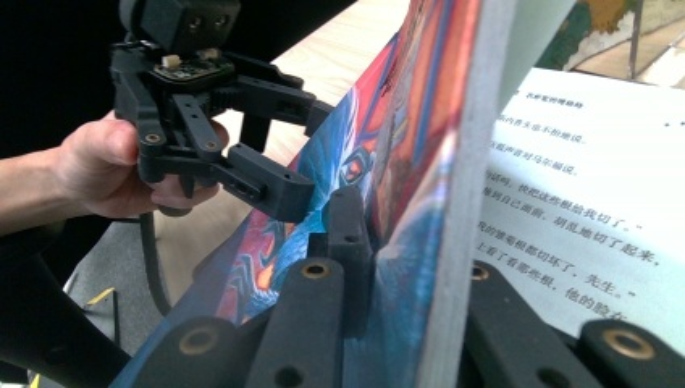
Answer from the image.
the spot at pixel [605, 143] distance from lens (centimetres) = 20.2
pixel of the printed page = [584, 185]
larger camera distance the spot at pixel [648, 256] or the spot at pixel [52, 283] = spot at pixel [52, 283]
